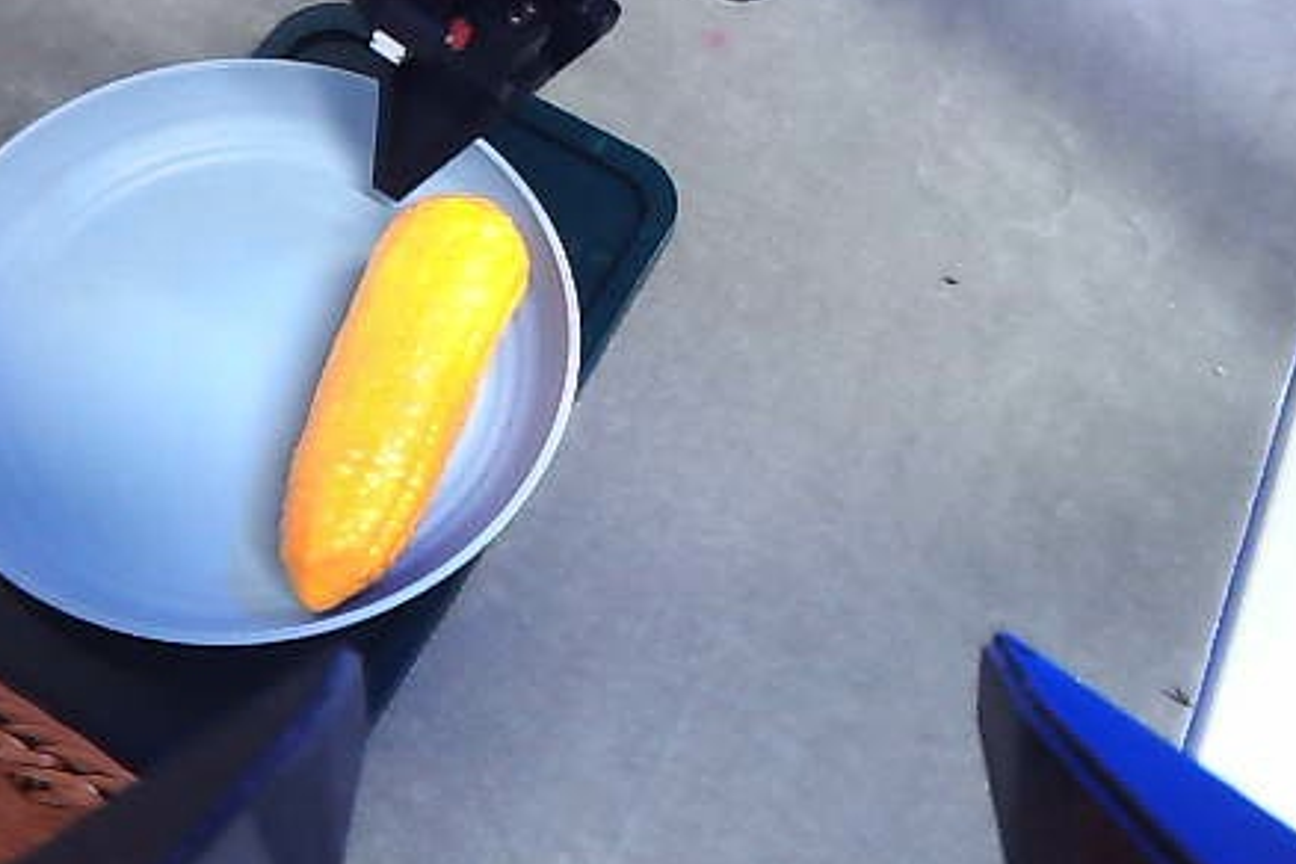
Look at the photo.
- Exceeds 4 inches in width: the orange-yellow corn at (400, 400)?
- Nope.
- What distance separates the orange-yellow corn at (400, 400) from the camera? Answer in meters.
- Depth: 0.416 meters.
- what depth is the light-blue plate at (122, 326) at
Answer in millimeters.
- Around 441 millimeters.
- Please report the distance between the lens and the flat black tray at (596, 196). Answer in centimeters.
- About 49.2 centimeters from the camera.
